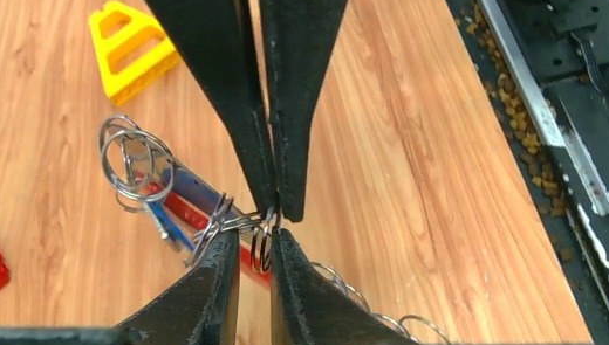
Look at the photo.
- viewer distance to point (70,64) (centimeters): 51.2
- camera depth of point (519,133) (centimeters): 38.7
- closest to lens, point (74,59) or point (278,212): point (278,212)
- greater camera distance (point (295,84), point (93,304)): point (93,304)
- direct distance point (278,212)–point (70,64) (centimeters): 45.5
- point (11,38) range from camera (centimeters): 56.0
